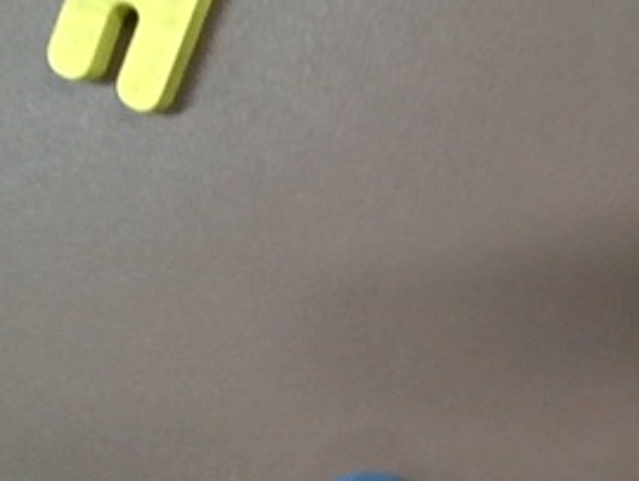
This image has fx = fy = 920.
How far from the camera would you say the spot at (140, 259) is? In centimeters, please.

About 19.1 centimeters.

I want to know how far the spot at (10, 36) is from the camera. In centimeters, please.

About 19.2 centimeters.

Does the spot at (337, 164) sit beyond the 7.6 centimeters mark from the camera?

Yes.

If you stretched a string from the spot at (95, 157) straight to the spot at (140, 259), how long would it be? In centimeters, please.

About 2.2 centimeters.

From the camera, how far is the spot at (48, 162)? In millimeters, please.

About 193 millimeters.

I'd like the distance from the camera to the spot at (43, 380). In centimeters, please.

About 19.8 centimeters.

